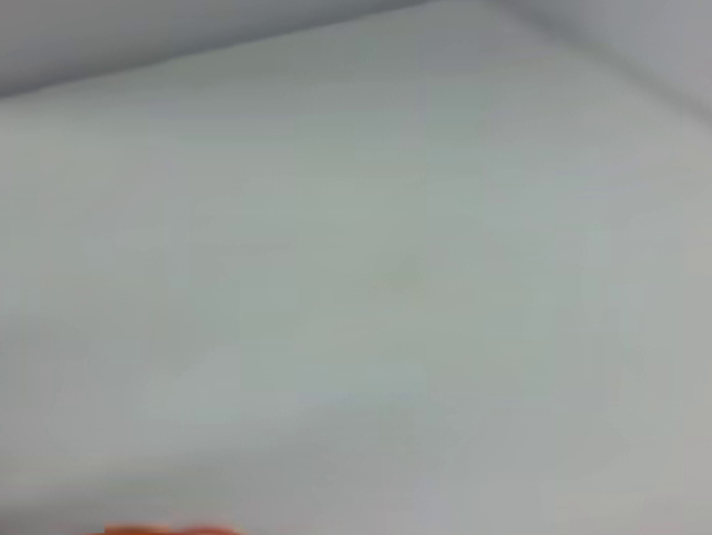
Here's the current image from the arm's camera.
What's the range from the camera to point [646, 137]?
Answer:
That's 63.1 centimeters.
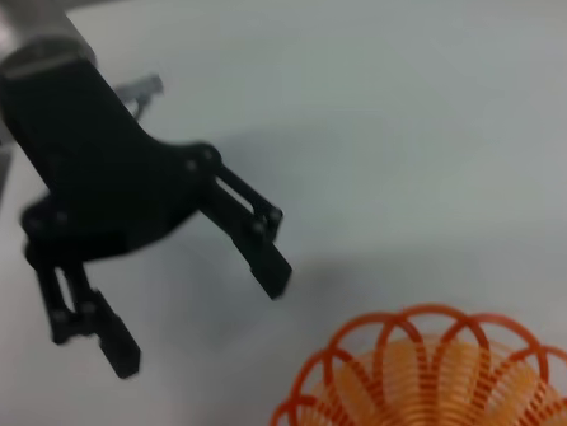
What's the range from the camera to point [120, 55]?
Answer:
That's 62.5 centimeters.
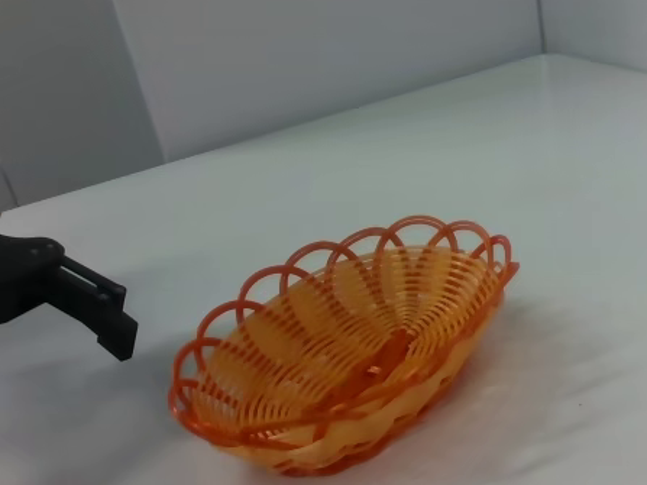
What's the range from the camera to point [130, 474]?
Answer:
That's 37.7 centimeters.
